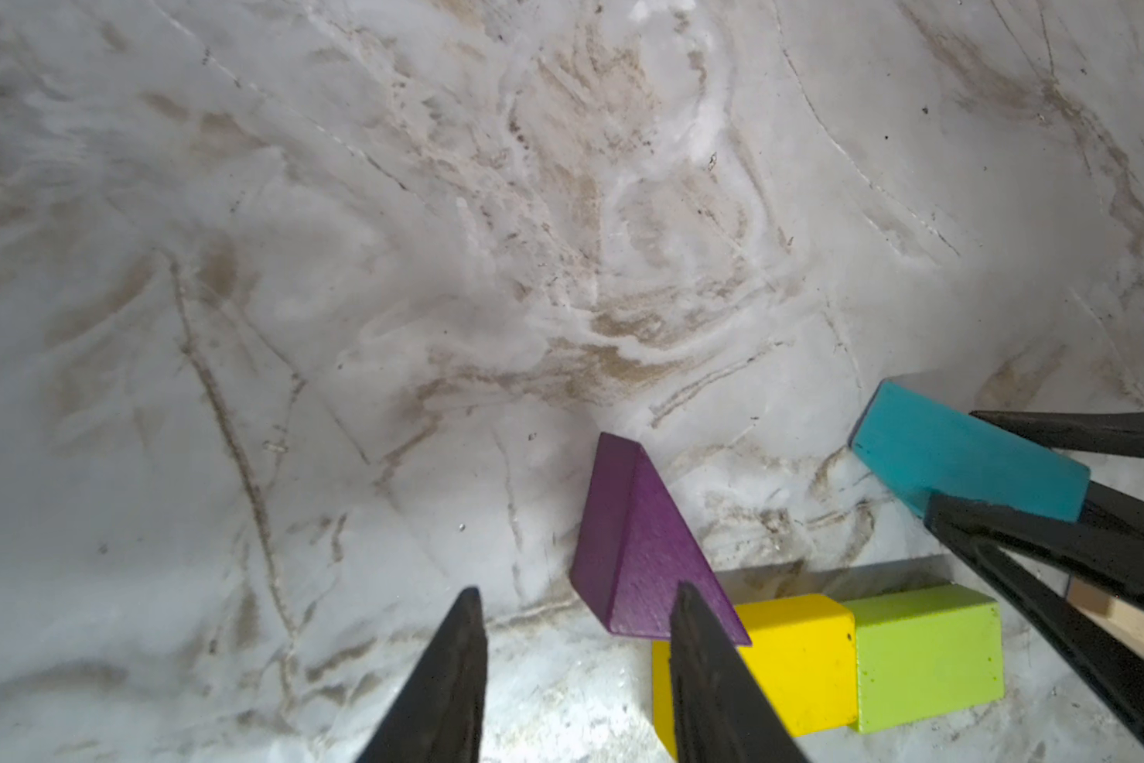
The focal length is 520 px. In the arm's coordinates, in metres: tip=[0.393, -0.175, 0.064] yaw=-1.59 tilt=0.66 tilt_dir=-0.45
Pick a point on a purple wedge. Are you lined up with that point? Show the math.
Purple wedge: pixel (637, 552)
Spot straight below the gripper: (521, 534)
Offset right in the image ≈ 0.021 m
Offset up in the image ≈ 0.001 m
Image right, in the arm's axes = (cos(yaw), sin(yaw)) = (cos(-1.59), sin(-1.59)) = (-0.019, -1.000)
Image up, in the arm's axes = (-sin(yaw), cos(yaw)) = (1.000, -0.019)
Move = offset right × image right + offset up × image up = 0.021 × (-0.019, -1.000) + 0.001 × (1.000, -0.019) = (0.001, -0.021) m
New position = tip + move = (0.393, -0.175) + (0.001, -0.021) = (0.394, -0.196) m
Length of the move = √(0.001² + (-0.021)²) = 0.021 m
Lined up (within 0.02 m)? 0.021 ≥ 0.02, so no
